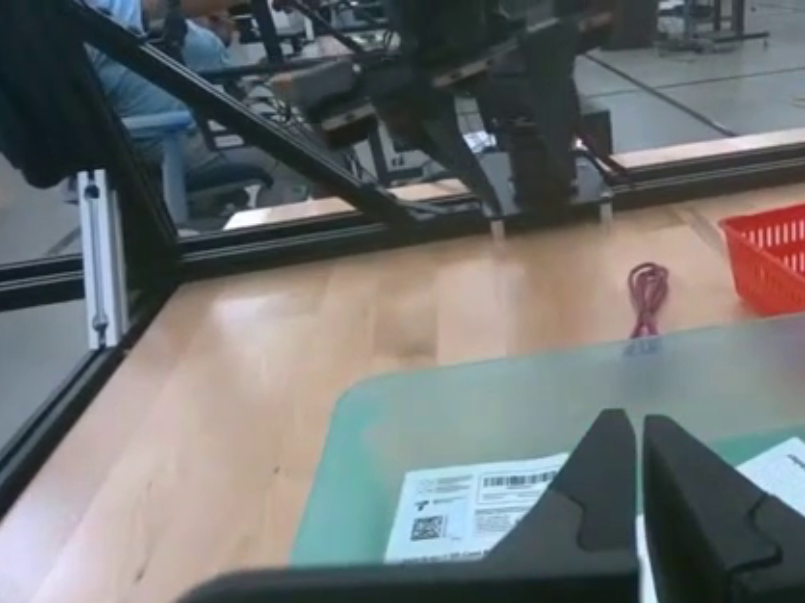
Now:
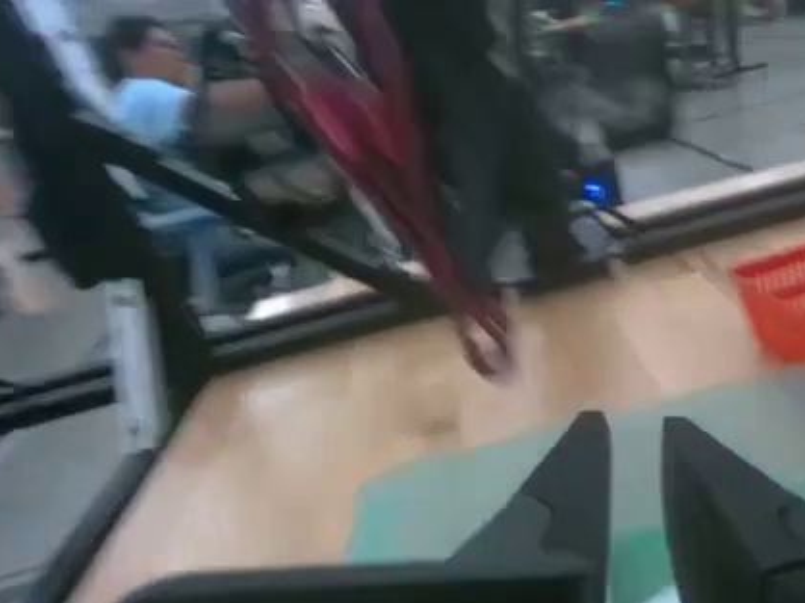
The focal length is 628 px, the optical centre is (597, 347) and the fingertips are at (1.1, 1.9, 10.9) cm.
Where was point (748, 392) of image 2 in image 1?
[728, 340]
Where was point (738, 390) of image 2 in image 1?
[719, 338]
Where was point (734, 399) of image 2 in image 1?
[715, 346]
